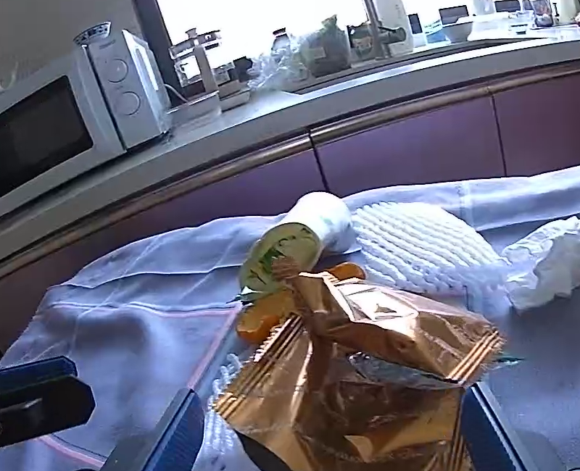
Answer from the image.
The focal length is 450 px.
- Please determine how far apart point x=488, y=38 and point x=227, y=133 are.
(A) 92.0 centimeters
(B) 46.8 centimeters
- A
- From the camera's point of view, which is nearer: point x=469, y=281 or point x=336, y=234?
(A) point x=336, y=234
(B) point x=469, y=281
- B
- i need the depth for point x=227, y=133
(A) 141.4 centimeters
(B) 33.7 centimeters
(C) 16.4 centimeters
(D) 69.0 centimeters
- D
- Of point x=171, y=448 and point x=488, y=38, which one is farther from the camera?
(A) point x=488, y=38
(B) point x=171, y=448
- A
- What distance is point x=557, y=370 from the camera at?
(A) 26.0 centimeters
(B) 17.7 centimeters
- B
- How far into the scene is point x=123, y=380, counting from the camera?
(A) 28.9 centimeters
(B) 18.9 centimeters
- A
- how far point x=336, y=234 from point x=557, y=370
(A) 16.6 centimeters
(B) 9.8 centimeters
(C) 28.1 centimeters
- A
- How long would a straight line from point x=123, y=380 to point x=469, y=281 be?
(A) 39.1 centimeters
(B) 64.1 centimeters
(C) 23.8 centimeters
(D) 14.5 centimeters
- C
